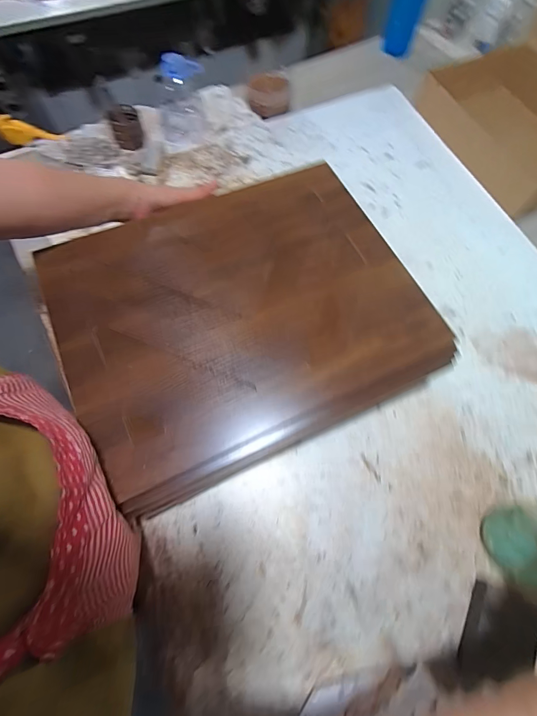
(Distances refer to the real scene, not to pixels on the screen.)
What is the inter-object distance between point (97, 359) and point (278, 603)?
362mm

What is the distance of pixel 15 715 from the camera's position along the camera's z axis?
0.153 metres

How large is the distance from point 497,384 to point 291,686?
496 mm

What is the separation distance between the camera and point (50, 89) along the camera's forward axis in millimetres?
1399

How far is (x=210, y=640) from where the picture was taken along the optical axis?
0.390 m

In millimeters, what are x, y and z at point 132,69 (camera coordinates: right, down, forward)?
(-587, -1245, 1441)

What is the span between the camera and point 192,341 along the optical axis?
1.265ft

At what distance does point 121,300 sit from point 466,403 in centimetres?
51.0

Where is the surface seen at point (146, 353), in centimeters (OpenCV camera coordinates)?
(-13.9, -0.5, 37.9)

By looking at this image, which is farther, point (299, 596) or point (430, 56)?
point (430, 56)

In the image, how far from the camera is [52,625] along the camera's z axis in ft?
0.653

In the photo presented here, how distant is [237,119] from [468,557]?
0.900 metres

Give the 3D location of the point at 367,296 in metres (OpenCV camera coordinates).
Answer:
(0.122, -0.076, 0.412)

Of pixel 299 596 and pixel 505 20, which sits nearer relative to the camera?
pixel 299 596

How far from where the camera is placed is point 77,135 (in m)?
0.729

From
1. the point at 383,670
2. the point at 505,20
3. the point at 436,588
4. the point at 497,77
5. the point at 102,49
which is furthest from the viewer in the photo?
the point at 102,49

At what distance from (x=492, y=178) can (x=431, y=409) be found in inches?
19.86

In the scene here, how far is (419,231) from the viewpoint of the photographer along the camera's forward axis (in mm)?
631

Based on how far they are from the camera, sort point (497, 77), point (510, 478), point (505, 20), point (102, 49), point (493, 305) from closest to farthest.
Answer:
point (510, 478) → point (493, 305) → point (497, 77) → point (505, 20) → point (102, 49)

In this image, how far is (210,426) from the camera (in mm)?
351

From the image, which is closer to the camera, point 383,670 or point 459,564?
point 383,670

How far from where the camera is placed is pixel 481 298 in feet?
1.900

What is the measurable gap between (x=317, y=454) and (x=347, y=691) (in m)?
0.256
